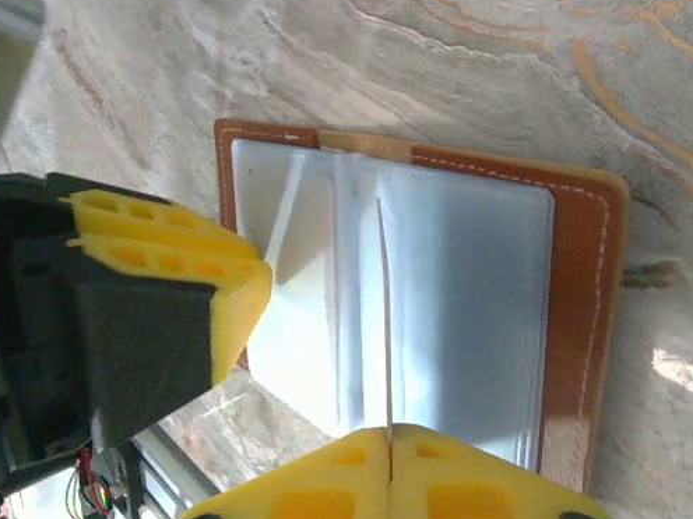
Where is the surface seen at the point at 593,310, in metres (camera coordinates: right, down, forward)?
(0.053, 0.011, 0.115)

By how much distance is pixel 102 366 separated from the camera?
146 mm

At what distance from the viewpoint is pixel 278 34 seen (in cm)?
17.5

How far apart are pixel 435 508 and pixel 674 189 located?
7.6 centimetres

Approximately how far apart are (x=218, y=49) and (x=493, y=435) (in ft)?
0.53

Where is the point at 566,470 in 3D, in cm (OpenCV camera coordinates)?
(5.3, 5.1, 13.0)

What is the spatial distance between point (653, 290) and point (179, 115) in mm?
195

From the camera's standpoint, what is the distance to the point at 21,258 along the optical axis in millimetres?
137

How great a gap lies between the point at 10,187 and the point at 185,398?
0.255 feet

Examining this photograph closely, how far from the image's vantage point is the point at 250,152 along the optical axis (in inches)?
7.52

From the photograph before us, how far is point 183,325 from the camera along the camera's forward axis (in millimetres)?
154

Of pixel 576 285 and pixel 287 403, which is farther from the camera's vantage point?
pixel 287 403

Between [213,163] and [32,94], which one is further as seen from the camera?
[32,94]

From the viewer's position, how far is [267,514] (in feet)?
0.22

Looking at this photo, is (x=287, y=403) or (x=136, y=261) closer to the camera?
(x=136, y=261)

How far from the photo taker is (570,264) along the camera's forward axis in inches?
4.54

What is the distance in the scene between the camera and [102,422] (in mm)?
154
